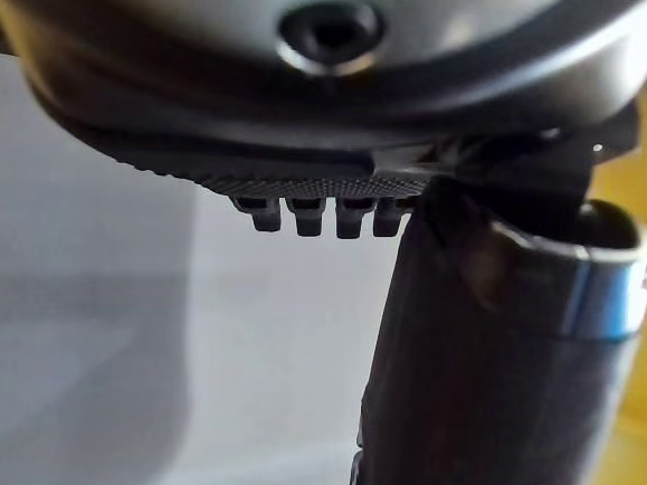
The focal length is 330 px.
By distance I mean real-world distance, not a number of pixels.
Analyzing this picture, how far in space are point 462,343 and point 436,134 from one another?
0.03 meters

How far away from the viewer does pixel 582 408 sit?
1.97 inches

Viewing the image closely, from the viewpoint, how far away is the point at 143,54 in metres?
0.05

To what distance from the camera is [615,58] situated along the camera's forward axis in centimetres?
4.4

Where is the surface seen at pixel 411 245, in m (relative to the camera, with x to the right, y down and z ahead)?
(0.017, 0.001, 0.065)

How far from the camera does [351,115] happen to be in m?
0.05

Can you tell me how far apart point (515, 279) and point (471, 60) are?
31 mm

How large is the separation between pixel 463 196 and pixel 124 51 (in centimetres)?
5.4

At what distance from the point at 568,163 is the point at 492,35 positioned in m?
0.02

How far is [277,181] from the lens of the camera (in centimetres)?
7.0

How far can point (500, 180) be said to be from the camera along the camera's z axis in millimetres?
55

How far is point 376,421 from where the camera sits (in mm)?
71

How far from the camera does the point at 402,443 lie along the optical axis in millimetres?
65

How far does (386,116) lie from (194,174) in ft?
0.13

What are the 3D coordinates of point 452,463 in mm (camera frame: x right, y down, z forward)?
(23, 40, 59)

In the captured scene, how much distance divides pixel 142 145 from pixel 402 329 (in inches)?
2.22

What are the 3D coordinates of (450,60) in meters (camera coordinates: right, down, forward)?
(0.017, -0.024, 0.045)

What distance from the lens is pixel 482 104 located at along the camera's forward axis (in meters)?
0.05
